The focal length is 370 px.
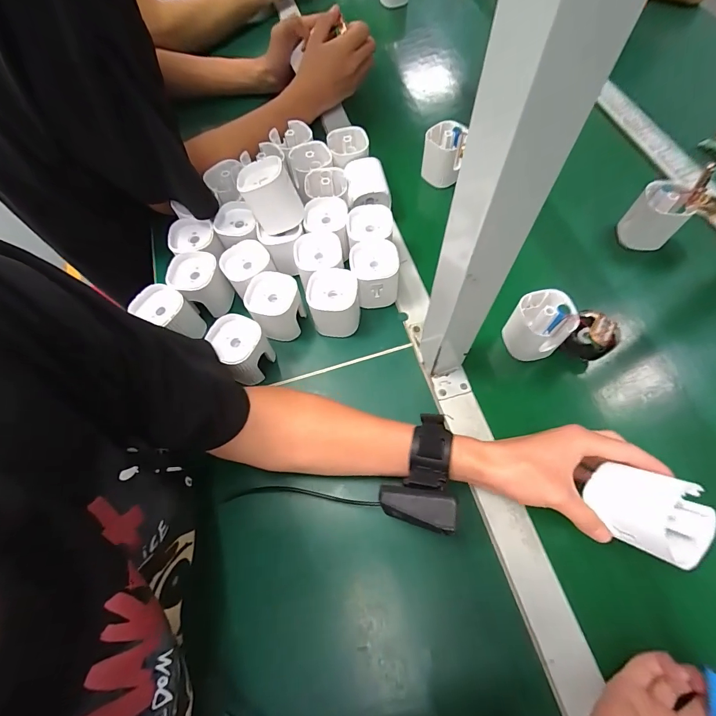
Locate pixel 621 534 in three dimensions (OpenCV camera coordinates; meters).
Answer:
(0.208, 0.140, 0.296)

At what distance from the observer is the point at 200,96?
694mm

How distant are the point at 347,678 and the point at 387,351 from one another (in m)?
0.313

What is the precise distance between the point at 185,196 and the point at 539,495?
507mm

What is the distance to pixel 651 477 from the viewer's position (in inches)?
11.40

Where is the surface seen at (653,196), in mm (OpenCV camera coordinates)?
(365, -200, 463)

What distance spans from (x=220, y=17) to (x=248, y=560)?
3.410 ft

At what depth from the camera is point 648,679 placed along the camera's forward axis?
0.905ft

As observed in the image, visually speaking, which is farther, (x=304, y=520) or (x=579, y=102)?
(x=304, y=520)

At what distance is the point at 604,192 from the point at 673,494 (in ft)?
1.761

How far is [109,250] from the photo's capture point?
0.514 m

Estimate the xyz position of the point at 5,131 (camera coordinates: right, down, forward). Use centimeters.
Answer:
(-32.2, -20.7, 34.1)

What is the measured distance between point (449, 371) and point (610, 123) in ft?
1.505

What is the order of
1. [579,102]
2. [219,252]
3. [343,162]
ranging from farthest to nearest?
1. [343,162]
2. [219,252]
3. [579,102]

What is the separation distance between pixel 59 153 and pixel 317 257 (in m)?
0.274

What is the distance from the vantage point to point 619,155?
57.3 cm

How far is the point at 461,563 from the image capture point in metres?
0.361

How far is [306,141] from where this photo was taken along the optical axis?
1.728 ft

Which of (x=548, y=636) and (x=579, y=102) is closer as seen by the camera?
(x=579, y=102)

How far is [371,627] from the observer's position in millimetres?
336

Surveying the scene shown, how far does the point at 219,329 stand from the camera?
406mm

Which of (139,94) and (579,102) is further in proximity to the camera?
(139,94)

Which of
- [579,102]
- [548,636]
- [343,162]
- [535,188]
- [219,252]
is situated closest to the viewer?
[579,102]
